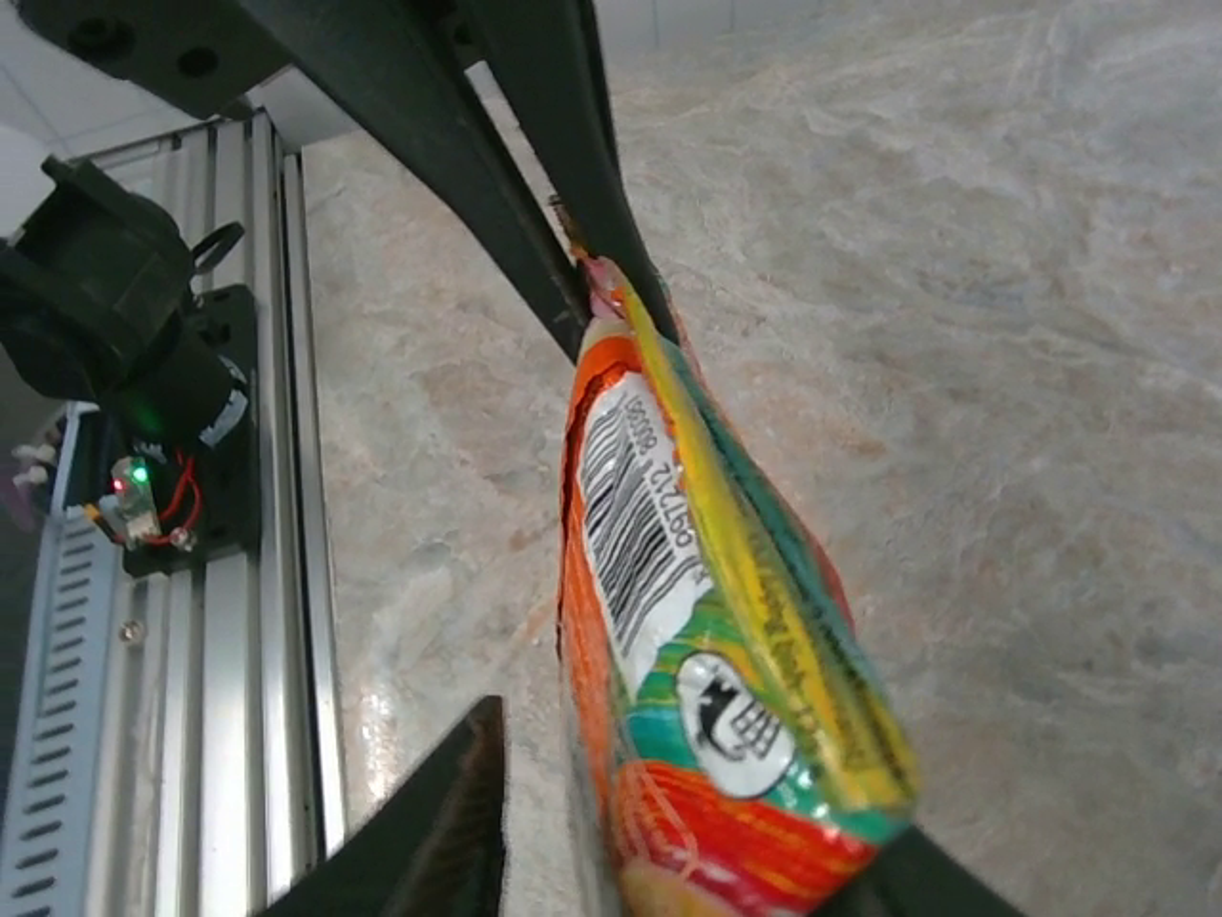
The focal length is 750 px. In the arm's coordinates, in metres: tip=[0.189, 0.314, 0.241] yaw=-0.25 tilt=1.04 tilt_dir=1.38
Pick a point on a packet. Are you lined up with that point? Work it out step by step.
Packet: pixel (697, 631)
Going straight down, the gripper lands at: (634, 732)
Error right in the picture ≈ 0.009 m
Error up in the picture ≈ -0.001 m
Picture right, in the arm's axes = (cos(yaw), sin(yaw)) = (cos(-0.25), sin(-0.25)) = (0.969, -0.247)
Picture up, in the arm's axes = (-sin(yaw), cos(yaw)) = (0.247, 0.969)
Move = error right × picture right + error up × picture up = 0.009 × (0.969, -0.247) + (-0.001) × (0.247, 0.969) = (0.008, -0.003) m
Target = tip + move = (0.189, 0.314) + (0.008, -0.003) = (0.197, 0.311) m
Distance to move = √(0.008² + (-0.003)²) = 0.009 m
Lined up (within 0.02 m)? 0.009 < 0.02, so yes
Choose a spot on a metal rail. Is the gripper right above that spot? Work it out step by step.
Metal rail: pixel (174, 631)
Going straight down, the gripper lands at: (634, 732)
Error right in the picture ≈ -0.253 m
Error up in the picture ≈ 0.107 m
Picture right, in the arm's axes = (cos(yaw), sin(yaw)) = (cos(-0.25), sin(-0.25)) = (0.969, -0.247)
Picture up, in the arm's axes = (-sin(yaw), cos(yaw)) = (0.247, 0.969)
Move = error right × picture right + error up × picture up = -0.253 × (0.969, -0.247) + 0.107 × (0.247, 0.969) = (-0.219, 0.166) m
Target = tip + move = (0.189, 0.314) + (-0.219, 0.166) = (-0.030, 0.480) m
Distance to move = √((-0.219)² + 0.166²) = 0.275 m
Lined up (within 0.02 m)? 0.275 ≥ 0.02, so no
